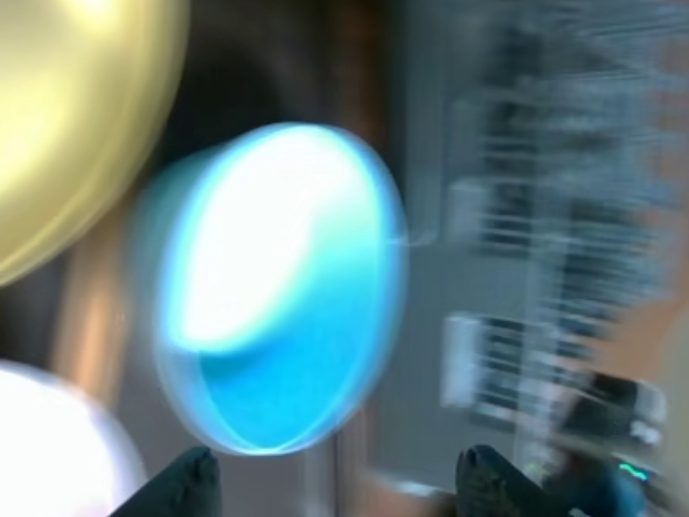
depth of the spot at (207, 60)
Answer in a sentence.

From the look of it, the spot at (207, 60) is 0.213m from the camera.

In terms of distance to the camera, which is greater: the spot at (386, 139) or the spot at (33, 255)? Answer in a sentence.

As for the spot at (386, 139) and the spot at (33, 255), the farther away is the spot at (386, 139).

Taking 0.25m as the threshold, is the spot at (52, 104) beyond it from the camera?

No.

